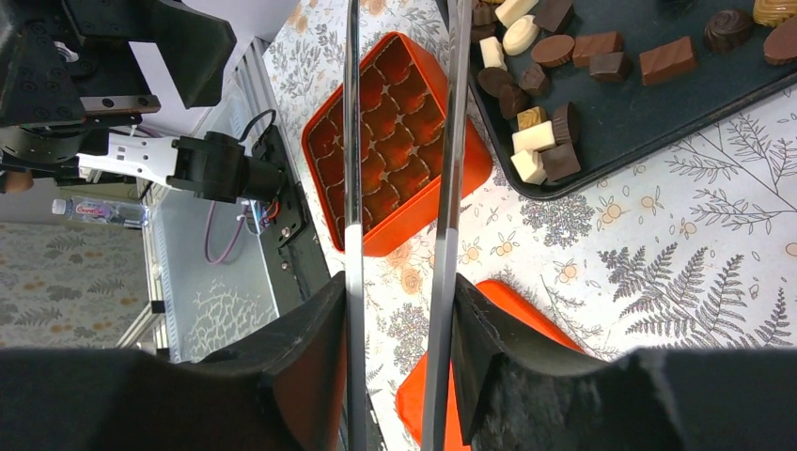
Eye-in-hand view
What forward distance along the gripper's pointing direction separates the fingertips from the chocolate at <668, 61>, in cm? Around 20.3 centimeters to go.
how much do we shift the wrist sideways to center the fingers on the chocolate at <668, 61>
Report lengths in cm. It's 19.7 centimeters right.
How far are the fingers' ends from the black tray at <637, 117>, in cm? Around 27.4 centimeters, I'd say.
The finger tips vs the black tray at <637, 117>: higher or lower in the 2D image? The finger tips are lower in the 2D image.
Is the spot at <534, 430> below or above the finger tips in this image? In the image, the spot at <534, 430> is below the finger tips.
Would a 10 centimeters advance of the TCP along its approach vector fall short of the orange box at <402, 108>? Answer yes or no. yes
